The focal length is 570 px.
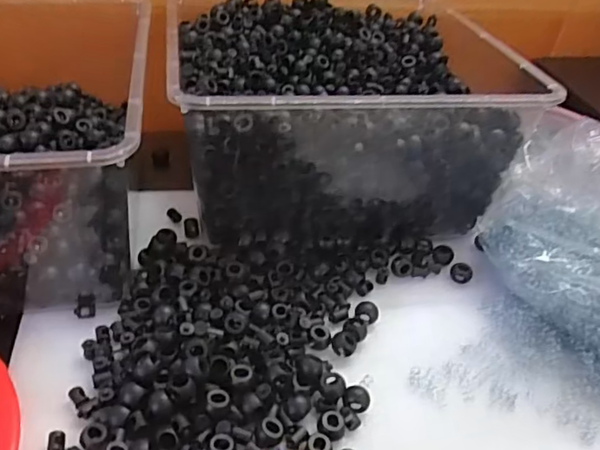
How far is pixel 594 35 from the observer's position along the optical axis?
87.0 centimetres

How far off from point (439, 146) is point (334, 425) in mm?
225

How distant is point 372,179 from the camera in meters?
0.451

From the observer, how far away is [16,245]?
14.95 inches

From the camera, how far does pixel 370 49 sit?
1.882ft

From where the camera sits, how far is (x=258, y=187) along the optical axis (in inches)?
17.40

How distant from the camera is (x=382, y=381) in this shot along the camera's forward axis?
38.0 cm

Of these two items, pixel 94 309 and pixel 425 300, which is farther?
pixel 425 300

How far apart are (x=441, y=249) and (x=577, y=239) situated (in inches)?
4.04

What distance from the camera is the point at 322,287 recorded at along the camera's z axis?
0.440 meters

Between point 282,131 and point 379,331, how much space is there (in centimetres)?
16.3

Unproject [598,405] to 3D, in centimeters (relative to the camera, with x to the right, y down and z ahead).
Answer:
(19.6, 11.9, 37.9)

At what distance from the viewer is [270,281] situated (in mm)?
431

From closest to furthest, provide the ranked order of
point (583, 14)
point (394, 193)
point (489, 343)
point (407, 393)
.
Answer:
point (407, 393), point (489, 343), point (394, 193), point (583, 14)

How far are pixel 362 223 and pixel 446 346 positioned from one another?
0.123 metres

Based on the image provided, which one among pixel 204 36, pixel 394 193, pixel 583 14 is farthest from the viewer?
pixel 583 14

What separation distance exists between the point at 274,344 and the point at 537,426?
0.578ft

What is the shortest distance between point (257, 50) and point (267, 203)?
6.98 inches

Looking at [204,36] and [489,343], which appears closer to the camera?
[489,343]

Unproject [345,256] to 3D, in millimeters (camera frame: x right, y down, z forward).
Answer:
(37, 26, 473)

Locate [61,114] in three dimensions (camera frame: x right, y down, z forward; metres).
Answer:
(-0.199, -0.092, 0.463)

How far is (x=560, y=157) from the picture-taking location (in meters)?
0.447
